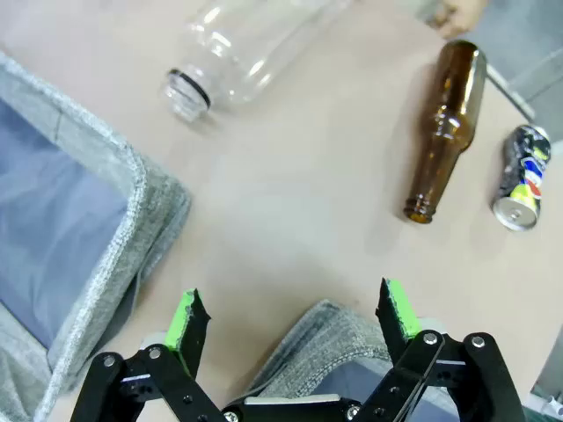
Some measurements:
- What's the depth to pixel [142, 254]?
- 18.9 cm
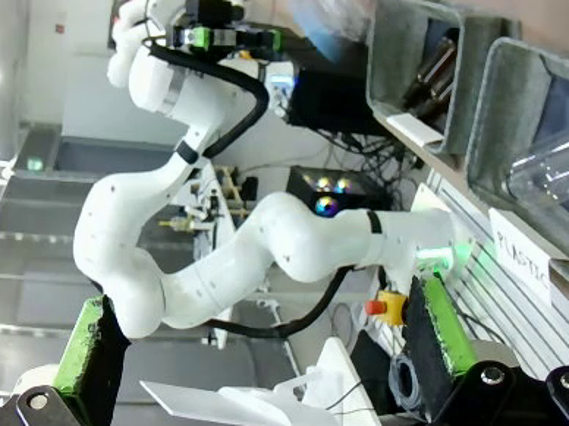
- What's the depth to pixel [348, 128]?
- 209.9 cm
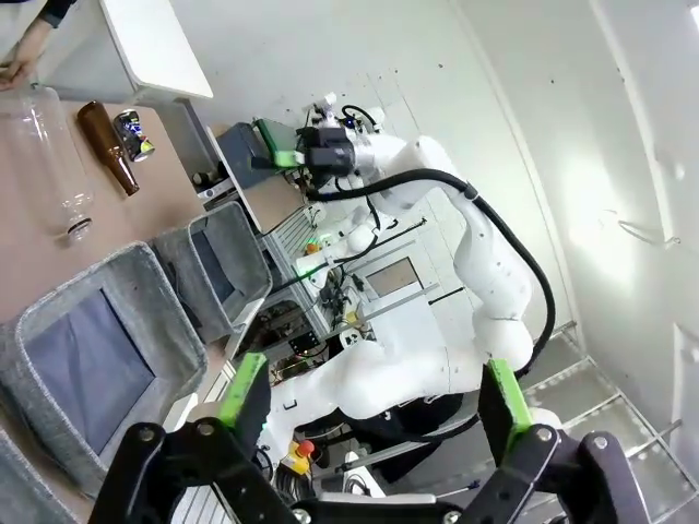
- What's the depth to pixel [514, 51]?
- 247.5 cm
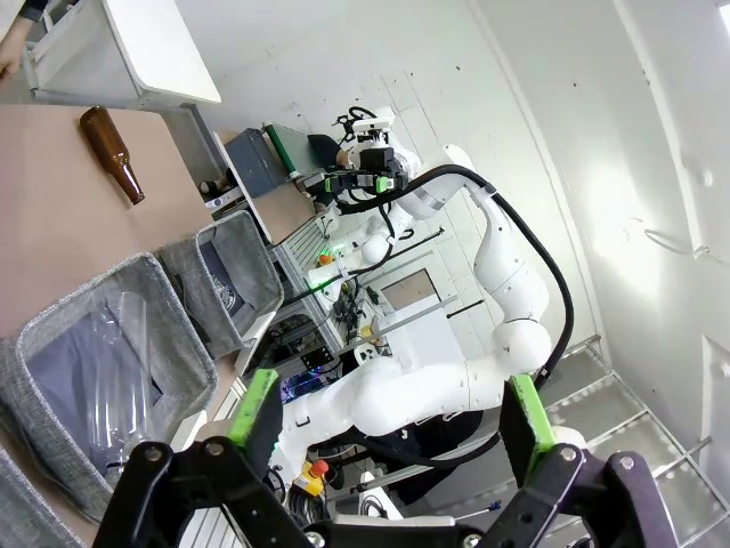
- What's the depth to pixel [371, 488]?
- 109.9 cm
